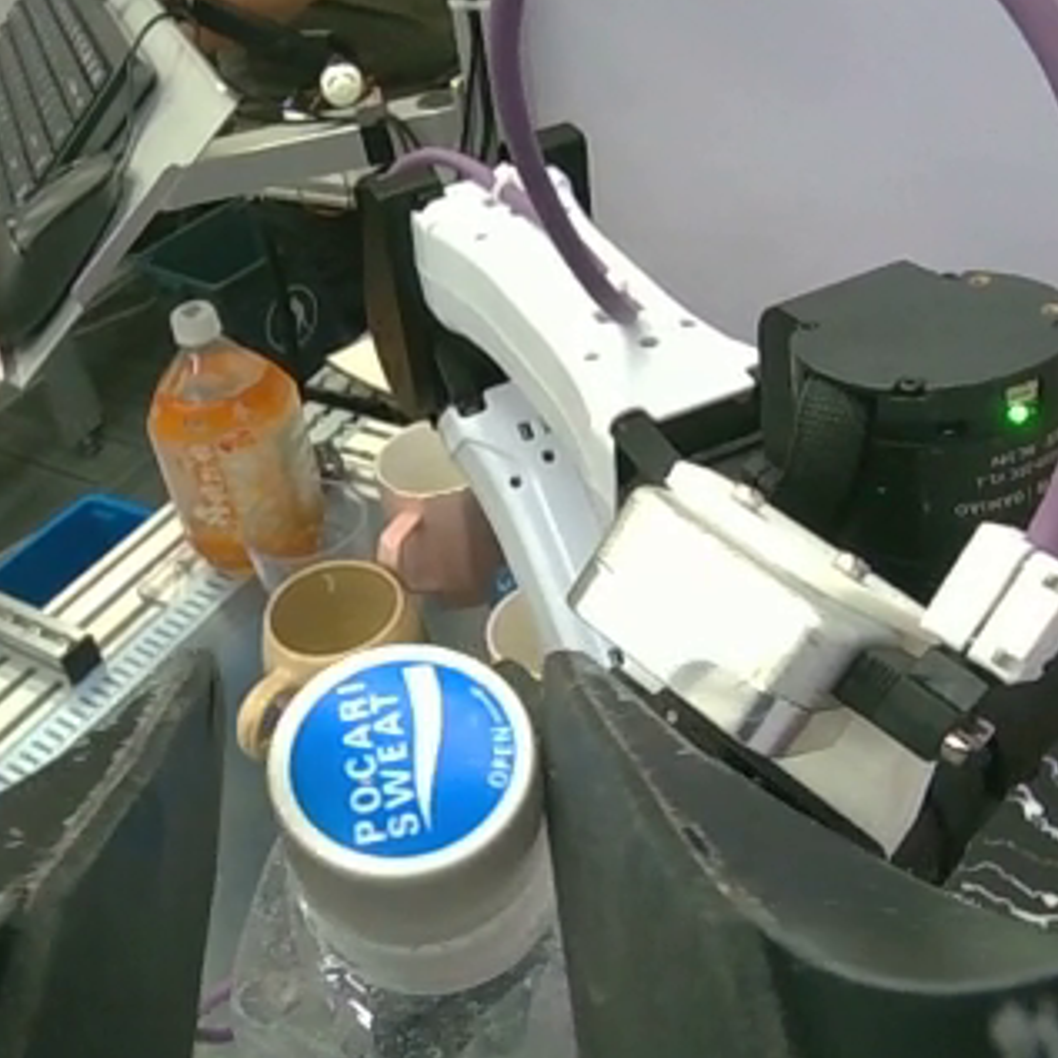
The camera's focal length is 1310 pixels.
> A curtain drawn across the picture starting from the left side would cover which first, the cap at (405, 765) or the bottle at (225, 415)?
[A] the bottle
[B] the cap
A
> Which way should the bottle at (225, 415) be pushed to move it toward the middle of the photo, left or right?
[A] right
[B] left
A
> With only the camera's flash as light, would the cap at (405, 765) receive less flash light than the bottle at (225, 415)?
[A] no
[B] yes
A
> If this scene were split into depth-ordered layers for compositing, would the layer for the cap at (405, 765) sit below the layer for the bottle at (225, 415)?
[A] yes
[B] no
B
